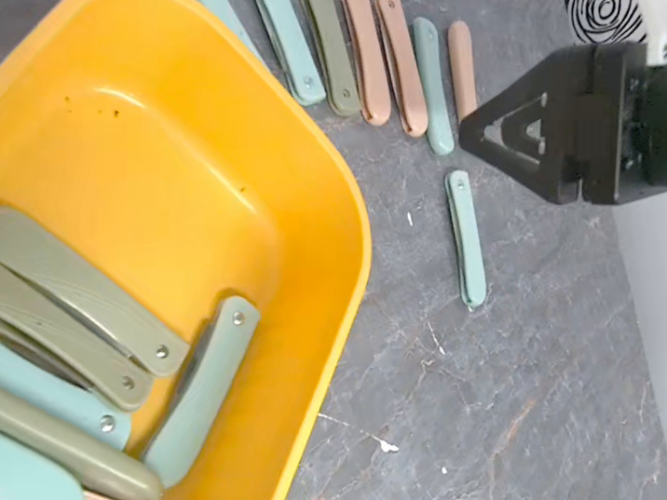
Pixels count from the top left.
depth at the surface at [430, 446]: 41 cm
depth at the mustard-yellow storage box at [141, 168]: 31 cm
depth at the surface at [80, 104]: 30 cm
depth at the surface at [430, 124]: 48 cm
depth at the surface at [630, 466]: 58 cm
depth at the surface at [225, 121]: 32 cm
